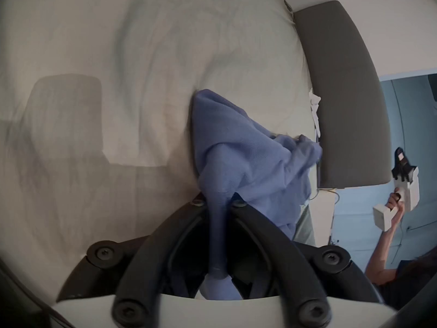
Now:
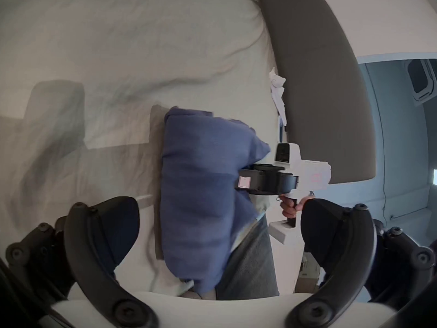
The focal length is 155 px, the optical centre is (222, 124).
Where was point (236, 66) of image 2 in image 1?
[297, 98]
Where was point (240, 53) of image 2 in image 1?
[297, 86]
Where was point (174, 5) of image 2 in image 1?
[275, 65]
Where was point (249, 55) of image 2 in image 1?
[300, 85]
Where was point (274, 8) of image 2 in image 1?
[308, 28]
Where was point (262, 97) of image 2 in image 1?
[307, 116]
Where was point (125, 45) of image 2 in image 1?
[270, 102]
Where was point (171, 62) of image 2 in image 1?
[281, 107]
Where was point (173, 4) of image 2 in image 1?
[274, 65]
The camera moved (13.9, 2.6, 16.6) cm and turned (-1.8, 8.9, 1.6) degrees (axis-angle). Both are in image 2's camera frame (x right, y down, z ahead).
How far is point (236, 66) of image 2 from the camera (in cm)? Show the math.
Match in image 1: (297, 98)
Lens distortion: too large to triangulate
Depth by eye ≈ 34.0 cm
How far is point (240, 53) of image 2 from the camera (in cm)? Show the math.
Match in image 1: (297, 86)
Lens distortion: too large to triangulate
Depth by eye ≈ 37.1 cm
